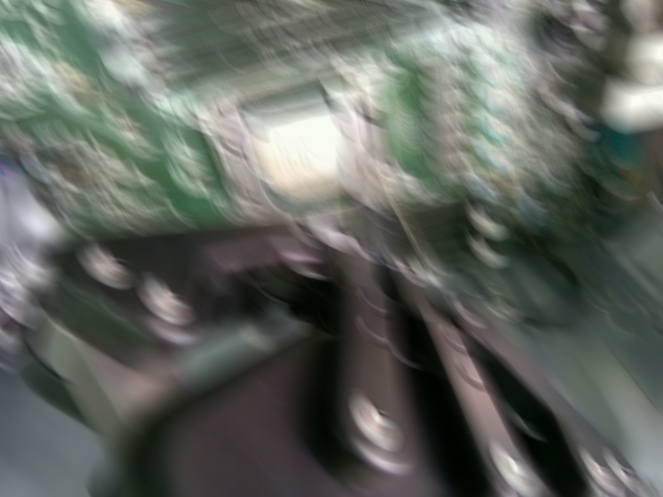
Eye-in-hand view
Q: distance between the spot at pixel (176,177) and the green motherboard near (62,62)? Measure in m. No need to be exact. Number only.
0.07

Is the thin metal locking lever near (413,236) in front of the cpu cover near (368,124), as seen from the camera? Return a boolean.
false

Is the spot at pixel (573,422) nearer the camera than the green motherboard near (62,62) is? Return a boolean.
true

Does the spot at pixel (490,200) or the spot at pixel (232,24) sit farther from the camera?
spot at pixel (490,200)

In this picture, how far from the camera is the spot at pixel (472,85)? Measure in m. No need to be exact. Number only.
0.19

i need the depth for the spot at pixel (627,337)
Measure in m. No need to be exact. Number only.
0.19

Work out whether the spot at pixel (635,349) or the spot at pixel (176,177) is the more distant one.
spot at pixel (176,177)

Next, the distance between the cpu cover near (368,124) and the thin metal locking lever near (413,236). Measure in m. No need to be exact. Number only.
0.07

